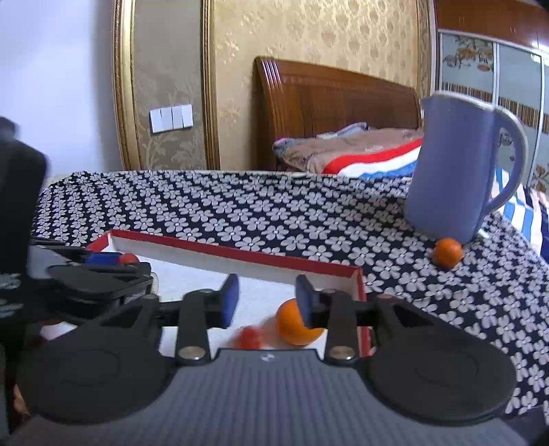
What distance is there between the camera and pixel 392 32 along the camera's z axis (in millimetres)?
1543

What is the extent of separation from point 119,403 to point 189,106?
1.064 metres

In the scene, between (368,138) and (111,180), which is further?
(368,138)

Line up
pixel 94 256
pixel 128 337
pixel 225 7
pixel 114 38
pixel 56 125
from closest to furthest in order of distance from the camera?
pixel 128 337 < pixel 94 256 < pixel 114 38 < pixel 56 125 < pixel 225 7

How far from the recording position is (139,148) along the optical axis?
2.906ft

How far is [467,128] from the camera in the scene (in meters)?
0.272

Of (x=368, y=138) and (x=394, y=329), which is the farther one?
(x=368, y=138)

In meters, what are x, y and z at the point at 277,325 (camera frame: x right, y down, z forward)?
(0.009, 0.093, 0.208)

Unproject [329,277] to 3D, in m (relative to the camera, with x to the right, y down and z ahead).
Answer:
(0.066, 0.063, 0.257)

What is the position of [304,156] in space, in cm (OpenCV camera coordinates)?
(15.3, -24.6, 100.4)

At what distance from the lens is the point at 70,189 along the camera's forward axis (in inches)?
20.62

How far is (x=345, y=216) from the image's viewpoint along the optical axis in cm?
41.5

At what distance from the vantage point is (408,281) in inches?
10.65

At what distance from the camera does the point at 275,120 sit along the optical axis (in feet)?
3.635

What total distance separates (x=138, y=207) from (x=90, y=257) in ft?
0.943

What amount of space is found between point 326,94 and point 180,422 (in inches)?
58.11

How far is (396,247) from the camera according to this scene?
13.22 inches

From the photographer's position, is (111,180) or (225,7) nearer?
(111,180)

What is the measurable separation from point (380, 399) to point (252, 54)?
128.8cm

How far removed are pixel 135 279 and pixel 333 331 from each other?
129 millimetres

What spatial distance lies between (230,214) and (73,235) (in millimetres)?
287

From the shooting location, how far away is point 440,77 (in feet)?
7.886

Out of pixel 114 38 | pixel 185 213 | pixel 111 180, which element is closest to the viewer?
pixel 185 213
